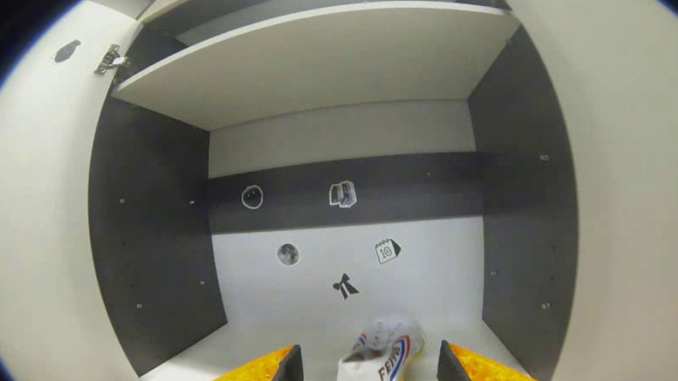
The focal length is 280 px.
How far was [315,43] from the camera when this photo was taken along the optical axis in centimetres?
27.2

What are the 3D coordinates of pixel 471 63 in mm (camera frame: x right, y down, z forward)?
(167, -203, 301)

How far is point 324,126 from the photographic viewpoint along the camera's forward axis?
1.516 feet

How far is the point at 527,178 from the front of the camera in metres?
0.24

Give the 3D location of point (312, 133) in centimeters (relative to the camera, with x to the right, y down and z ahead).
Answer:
(-4.6, -11.3, 46.4)

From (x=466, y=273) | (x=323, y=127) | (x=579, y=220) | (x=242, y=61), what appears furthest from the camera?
(x=323, y=127)

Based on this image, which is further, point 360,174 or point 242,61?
point 360,174

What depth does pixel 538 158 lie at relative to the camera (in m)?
0.21

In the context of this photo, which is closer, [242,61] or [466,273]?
[242,61]

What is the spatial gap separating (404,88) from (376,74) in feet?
0.21

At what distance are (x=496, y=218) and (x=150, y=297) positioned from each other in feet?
1.68

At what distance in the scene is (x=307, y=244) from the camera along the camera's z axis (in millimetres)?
440

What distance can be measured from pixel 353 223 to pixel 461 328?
0.870 feet

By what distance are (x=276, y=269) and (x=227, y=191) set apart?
0.18 m

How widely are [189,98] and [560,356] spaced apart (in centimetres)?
57.3

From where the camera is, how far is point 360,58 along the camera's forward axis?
0.31 metres

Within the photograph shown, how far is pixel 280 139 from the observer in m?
0.47

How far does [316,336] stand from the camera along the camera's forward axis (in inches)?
14.73

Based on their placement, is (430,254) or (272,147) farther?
(272,147)

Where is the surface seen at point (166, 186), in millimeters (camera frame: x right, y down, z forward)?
(-277, -20, 377)

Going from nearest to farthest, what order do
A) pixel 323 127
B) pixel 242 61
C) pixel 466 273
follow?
pixel 242 61
pixel 466 273
pixel 323 127

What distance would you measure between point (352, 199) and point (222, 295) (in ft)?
1.07

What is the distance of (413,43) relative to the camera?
10.68 inches
